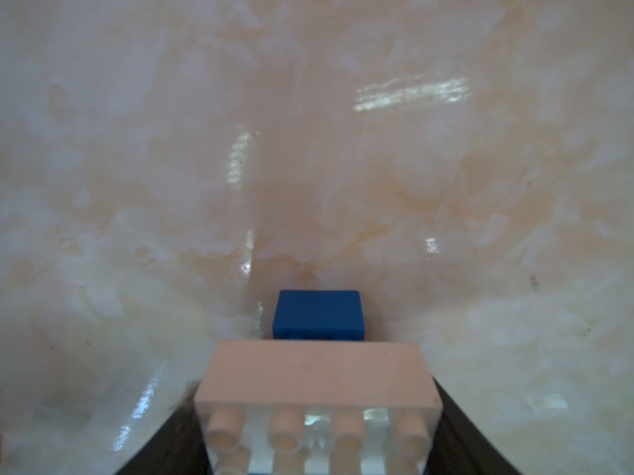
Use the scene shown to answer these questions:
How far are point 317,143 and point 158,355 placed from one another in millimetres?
116

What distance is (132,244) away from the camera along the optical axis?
10.1cm

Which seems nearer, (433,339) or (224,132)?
(224,132)

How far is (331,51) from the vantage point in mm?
75

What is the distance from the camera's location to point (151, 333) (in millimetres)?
119

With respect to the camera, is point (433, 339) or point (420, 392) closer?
point (420, 392)

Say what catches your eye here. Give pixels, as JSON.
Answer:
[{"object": "white brick", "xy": [318, 378]}]

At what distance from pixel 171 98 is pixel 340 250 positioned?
0.072 metres

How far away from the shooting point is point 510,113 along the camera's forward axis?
8.1cm

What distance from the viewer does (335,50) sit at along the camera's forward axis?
0.247 ft

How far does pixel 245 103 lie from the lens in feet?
0.265

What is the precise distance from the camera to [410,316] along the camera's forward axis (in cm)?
11.3

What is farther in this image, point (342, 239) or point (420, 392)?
point (342, 239)

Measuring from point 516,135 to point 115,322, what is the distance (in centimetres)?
16.7

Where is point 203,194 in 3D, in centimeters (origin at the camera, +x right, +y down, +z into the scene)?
(-4.0, -1.4, 9.3)

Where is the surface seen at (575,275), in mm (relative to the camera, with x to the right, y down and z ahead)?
(98, 13, 104)

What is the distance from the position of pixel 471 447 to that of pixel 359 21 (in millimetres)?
105

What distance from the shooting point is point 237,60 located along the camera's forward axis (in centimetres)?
7.6
